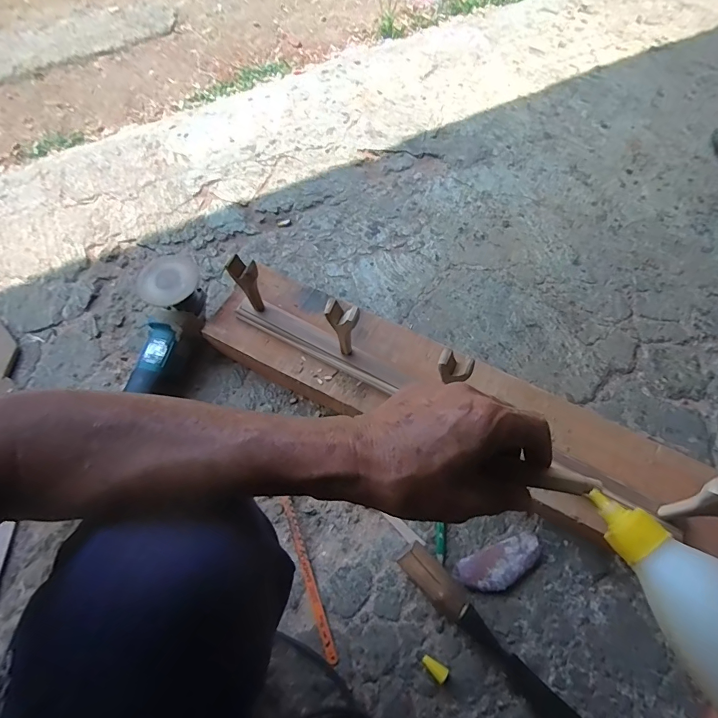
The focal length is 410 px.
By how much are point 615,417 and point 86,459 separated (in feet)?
2.227

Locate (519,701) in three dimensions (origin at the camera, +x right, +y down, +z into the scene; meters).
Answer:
(0.192, 0.408, 0.479)

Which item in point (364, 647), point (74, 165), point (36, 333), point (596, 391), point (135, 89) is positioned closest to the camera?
point (364, 647)

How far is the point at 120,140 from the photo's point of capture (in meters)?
0.939

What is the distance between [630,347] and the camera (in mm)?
670

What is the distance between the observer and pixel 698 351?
660mm

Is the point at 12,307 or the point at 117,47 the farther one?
the point at 117,47

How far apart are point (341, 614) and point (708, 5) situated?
5.624 feet

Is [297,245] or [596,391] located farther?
[297,245]

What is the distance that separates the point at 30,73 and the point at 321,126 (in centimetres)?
87.9

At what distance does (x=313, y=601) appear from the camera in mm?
536

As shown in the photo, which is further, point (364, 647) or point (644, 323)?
point (644, 323)

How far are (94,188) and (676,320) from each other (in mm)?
1119

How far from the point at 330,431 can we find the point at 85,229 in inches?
31.94

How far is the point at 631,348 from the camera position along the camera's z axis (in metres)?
0.670

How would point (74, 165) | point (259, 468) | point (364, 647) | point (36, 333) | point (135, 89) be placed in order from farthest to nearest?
point (135, 89) > point (74, 165) > point (36, 333) > point (364, 647) > point (259, 468)

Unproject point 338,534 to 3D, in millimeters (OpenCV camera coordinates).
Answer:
(-27, 245, 576)

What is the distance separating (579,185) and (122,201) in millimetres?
916

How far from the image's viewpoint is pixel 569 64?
99.9 cm

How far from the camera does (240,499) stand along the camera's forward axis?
0.766 ft

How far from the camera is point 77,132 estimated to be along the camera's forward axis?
106.8 centimetres

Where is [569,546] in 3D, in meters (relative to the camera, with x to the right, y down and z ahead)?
(0.289, 0.256, 0.548)

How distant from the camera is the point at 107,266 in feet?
2.583
